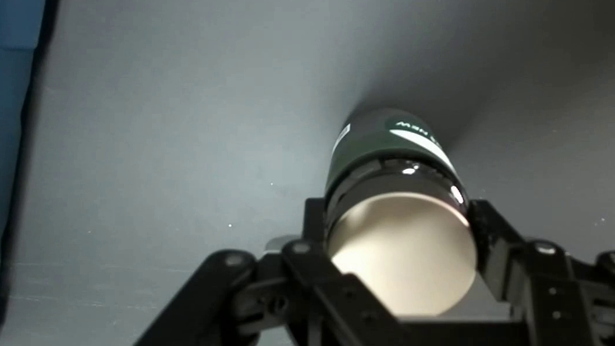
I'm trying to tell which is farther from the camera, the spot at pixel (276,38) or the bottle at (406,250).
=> spot at pixel (276,38)
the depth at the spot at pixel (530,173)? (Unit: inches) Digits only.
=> 10.5
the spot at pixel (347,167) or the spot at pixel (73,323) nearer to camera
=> spot at pixel (347,167)
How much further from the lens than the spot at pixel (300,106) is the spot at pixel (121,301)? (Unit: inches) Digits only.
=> 2.5
